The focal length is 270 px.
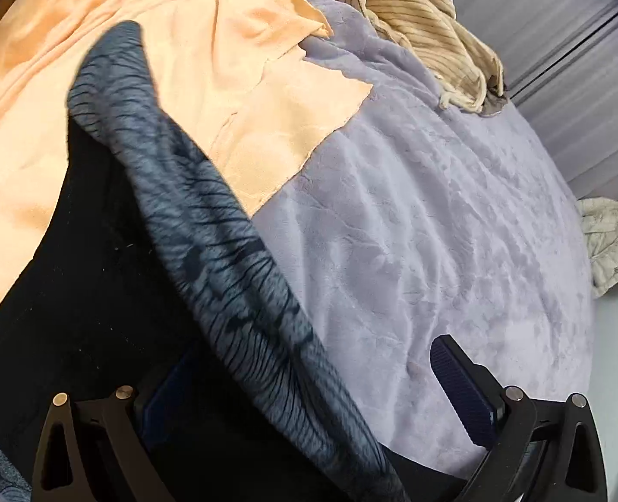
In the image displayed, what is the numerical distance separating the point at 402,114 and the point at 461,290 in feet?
0.732

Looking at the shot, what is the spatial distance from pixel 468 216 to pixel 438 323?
135mm

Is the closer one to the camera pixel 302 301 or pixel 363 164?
pixel 302 301

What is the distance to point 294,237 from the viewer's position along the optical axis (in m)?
0.198

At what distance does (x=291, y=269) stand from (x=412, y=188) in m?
0.166

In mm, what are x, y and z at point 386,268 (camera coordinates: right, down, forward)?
(65, 14, 216)

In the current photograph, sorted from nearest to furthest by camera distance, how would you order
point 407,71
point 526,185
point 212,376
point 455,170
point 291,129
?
point 212,376 → point 291,129 → point 455,170 → point 407,71 → point 526,185

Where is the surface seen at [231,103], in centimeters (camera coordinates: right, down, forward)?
(-7.3, -13.7, 21.3)

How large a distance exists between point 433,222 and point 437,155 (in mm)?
94

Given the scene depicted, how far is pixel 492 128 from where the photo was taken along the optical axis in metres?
0.519

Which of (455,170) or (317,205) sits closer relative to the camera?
(317,205)

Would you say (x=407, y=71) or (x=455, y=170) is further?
(x=407, y=71)

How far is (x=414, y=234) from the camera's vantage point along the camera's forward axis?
0.793ft

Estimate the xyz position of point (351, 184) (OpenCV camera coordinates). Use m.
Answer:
(0.037, -0.057, 0.223)

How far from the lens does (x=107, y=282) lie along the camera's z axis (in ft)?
0.407

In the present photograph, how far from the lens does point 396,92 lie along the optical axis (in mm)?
333

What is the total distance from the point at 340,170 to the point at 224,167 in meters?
0.098

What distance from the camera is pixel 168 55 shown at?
0.194 metres

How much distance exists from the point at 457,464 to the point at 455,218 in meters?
0.269

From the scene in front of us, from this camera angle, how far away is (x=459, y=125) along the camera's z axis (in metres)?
0.381

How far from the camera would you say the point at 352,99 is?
276 millimetres

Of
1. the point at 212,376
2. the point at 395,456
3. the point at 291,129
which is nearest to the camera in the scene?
the point at 212,376

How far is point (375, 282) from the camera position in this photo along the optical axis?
210mm
